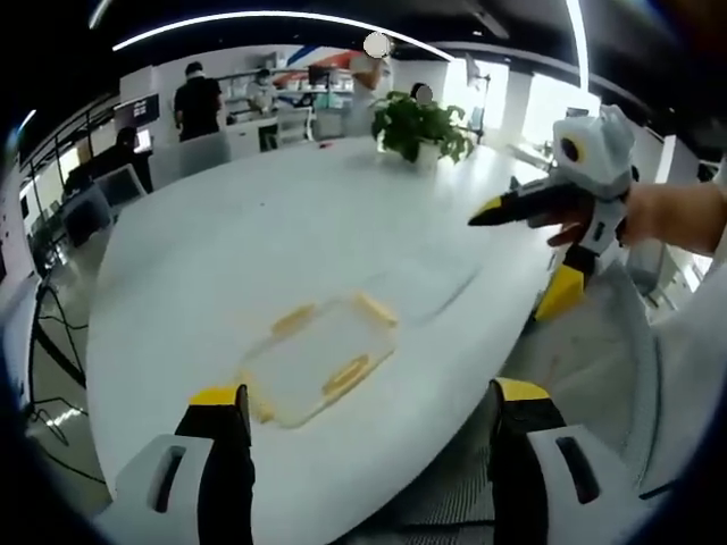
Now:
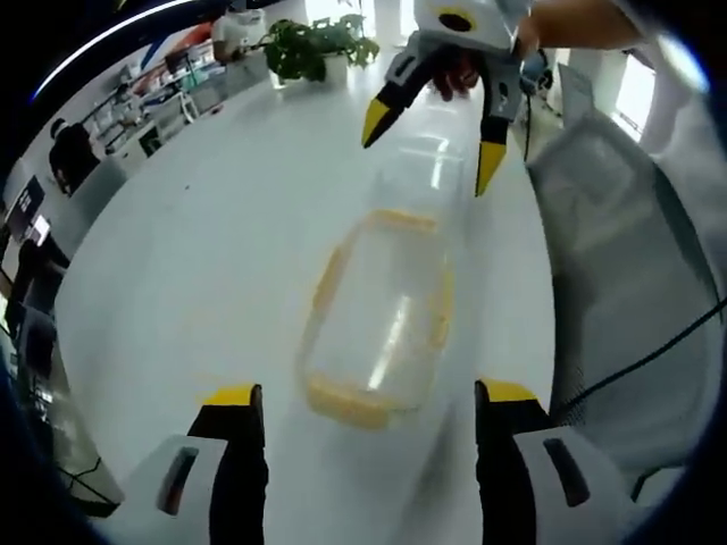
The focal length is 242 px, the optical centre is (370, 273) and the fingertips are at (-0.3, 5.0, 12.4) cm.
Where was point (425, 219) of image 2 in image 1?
[389, 318]
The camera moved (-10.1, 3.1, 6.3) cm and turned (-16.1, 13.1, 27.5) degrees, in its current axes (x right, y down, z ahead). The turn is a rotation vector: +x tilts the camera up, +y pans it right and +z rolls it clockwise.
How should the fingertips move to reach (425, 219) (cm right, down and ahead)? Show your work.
In image 1: (389, 318)
Lens distortion: small
Without the rotation = (389, 318) rotated by (16.1, -13.1, -27.5) degrees = (338, 251)
Parallax in x = 338 - 425 = -87 px
Pixels from centre = 338 - 370 = -32 px
Depth = (focal length * move right - pixels from centre * move ahead) / parallax = (242 * (-10.1) - (-32) * 6.3) / (-87) = (-2444.2 - (-201.6)) / (-87) = -2242.6 / (-87) = 25.8 cm
Right of the camera ≈ 6.1 cm
Down from the camera ≈ -5.9 cm
From the fingertips = (right, down, depth) - fingertips = (6.1, -5.9, 25.8) - (-0.3, 5.0, 12.4) = (6.4, -10.9, 13.4) cm
If I closed now, would that point be between the fingertips? no
